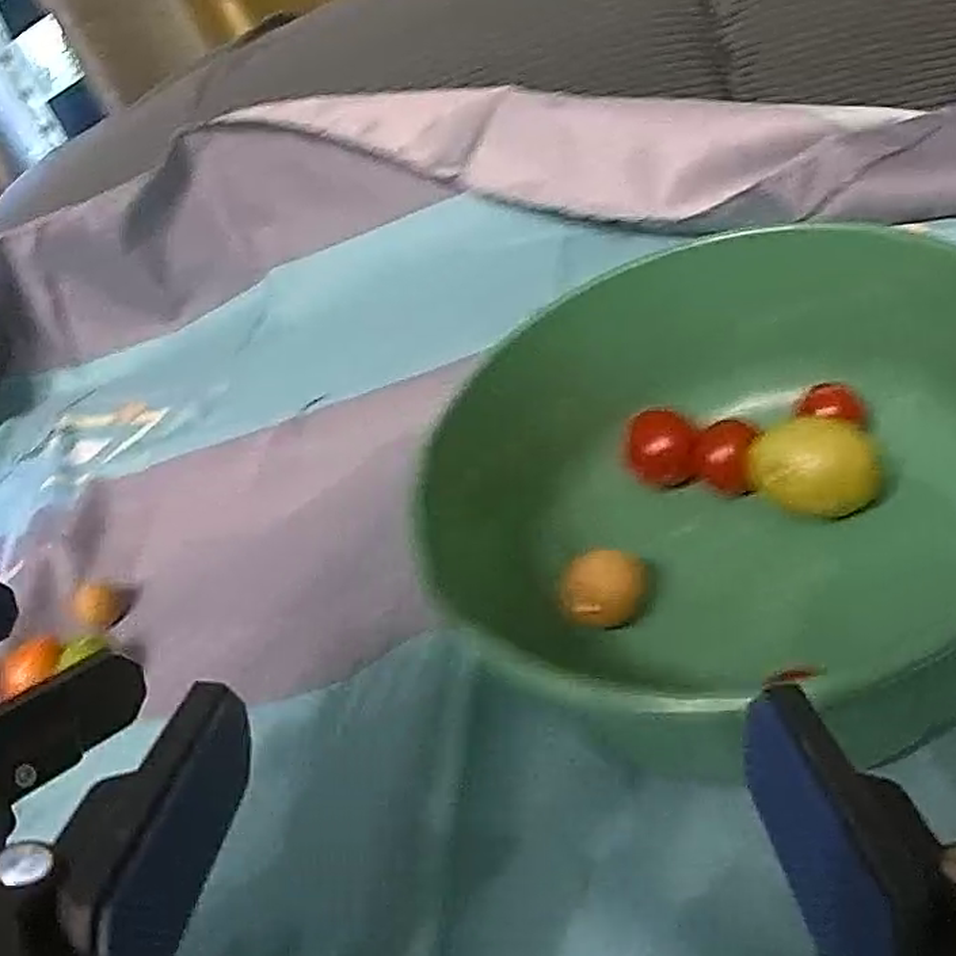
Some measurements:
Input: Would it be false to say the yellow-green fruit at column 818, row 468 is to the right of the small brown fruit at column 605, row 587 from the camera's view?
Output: no
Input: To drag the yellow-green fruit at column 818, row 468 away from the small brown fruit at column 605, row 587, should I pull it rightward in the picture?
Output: yes
